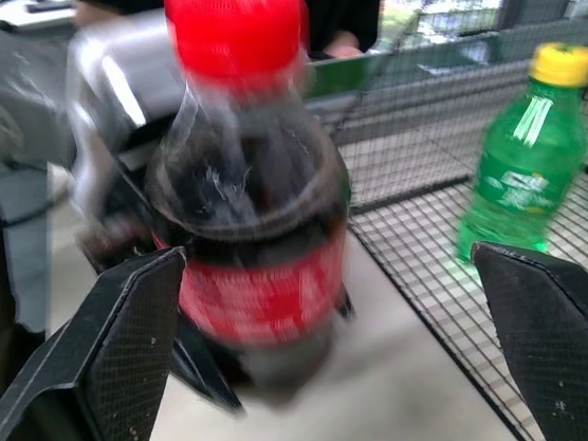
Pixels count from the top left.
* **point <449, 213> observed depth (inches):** 14
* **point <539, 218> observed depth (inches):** 10
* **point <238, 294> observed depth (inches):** 5
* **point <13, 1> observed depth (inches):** 41
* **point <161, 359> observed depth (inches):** 3
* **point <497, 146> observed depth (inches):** 10
